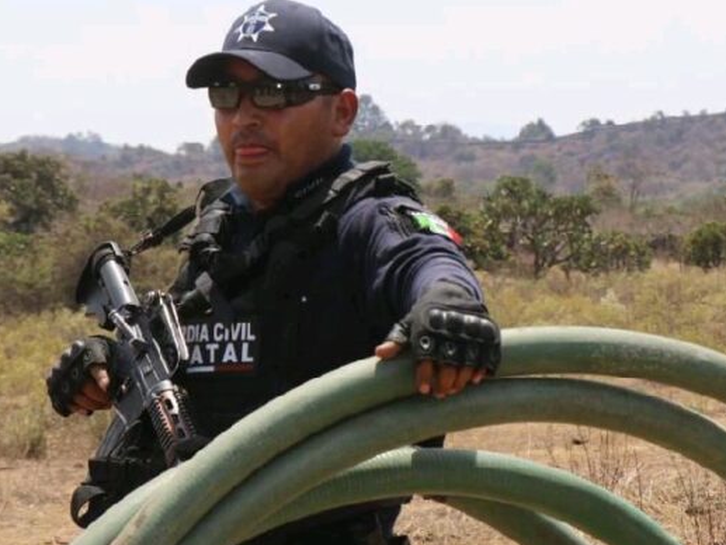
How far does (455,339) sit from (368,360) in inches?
5.3

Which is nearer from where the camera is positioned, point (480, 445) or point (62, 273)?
point (480, 445)

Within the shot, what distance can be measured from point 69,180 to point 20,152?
4.39m

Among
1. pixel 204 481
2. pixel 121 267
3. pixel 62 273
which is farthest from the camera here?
pixel 62 273

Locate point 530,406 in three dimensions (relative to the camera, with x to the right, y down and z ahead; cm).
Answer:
(24, 20, 251)

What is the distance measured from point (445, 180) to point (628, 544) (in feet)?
140

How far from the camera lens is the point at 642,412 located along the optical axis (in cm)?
258

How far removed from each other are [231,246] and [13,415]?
8.60 metres

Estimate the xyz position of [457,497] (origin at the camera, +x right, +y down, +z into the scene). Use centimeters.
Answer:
(16, 38, 291)

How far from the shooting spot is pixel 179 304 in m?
3.02

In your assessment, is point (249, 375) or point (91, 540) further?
point (249, 375)

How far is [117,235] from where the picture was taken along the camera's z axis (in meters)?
23.1

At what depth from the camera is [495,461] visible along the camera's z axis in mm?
2616

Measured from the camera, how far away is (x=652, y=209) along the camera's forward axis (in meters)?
43.2

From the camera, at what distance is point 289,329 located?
9.45 ft

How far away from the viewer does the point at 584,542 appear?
3127 millimetres

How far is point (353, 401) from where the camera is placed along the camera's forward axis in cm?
241

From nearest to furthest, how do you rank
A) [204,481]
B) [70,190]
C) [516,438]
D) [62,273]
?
[204,481]
[516,438]
[62,273]
[70,190]

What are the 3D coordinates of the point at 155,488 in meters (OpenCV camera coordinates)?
(-0.30, 0.31, 2.49)

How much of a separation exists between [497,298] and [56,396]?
1655 cm

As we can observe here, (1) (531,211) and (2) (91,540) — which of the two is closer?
(2) (91,540)

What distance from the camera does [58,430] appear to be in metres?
11.4

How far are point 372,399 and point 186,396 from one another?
1.99ft
